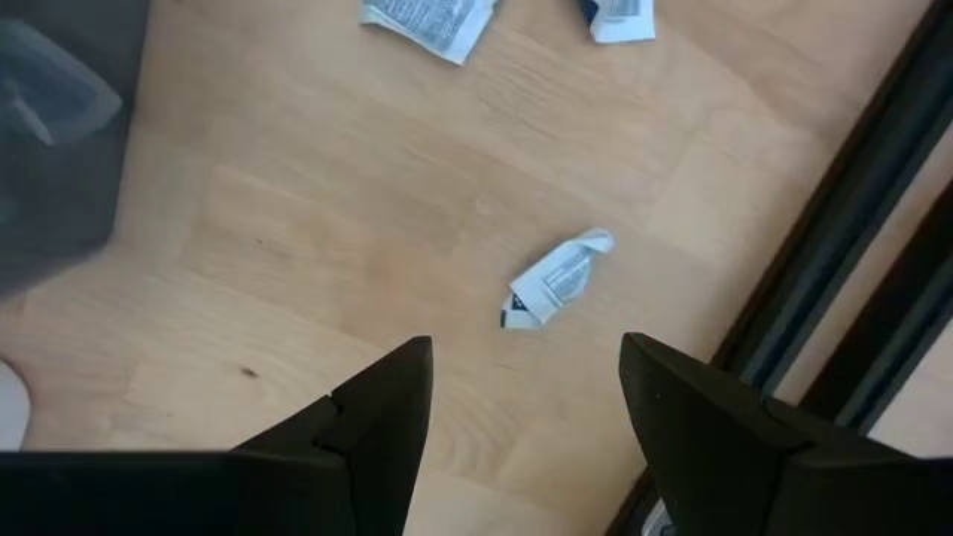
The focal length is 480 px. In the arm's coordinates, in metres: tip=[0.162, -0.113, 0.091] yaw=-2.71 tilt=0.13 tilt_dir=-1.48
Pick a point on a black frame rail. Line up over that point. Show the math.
Black frame rail: at (849, 253)
Spot straight below the gripper: (491, 260)
Offset right in the image ≈ 0.149 m
Offset up in the image ≈ 0.005 m
Image right, in the arm's axes = (cos(yaw), sin(yaw)) = (cos(-2.71), sin(-2.71)) = (-0.908, -0.418)
Image up, in the arm's axes = (-sin(yaw), cos(yaw)) = (0.418, -0.908)
Move = offset right × image right + offset up × image up = 0.149 × (-0.908, -0.418) + 0.005 × (0.418, -0.908) = (-0.133, -0.067) m
Goal = tip + move = (0.162, -0.113) + (-0.133, -0.067) = (0.029, -0.180) m
Length of the move = √((-0.133)² + (-0.067)²) = 0.149 m
Lined up before the move (within 0.02 m)? 0.149 ≥ 0.02, so no
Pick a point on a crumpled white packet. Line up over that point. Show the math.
Crumpled white packet: at (554, 280)
Spot straight below the gripper: (491, 260)
Offset right in the image ≈ 0.027 m
Offset up in the image ≈ -0.009 m
Image right, in the arm's axes = (cos(yaw), sin(yaw)) = (cos(-2.71), sin(-2.71)) = (-0.908, -0.418)
Image up, in the arm's axes = (-sin(yaw), cos(yaw)) = (0.418, -0.908)
Move = offset right × image right + offset up × image up = 0.027 × (-0.908, -0.418) + (-0.009) × (0.418, -0.908) = (-0.028, -0.003) m
Goal = tip + move = (0.162, -0.113) + (-0.028, -0.003) = (0.134, -0.116) m
Length of the move = √((-0.028)² + (-0.003)²) = 0.028 m
Lined up before the move (within 0.02 m)? 0.028 ≥ 0.02, so no
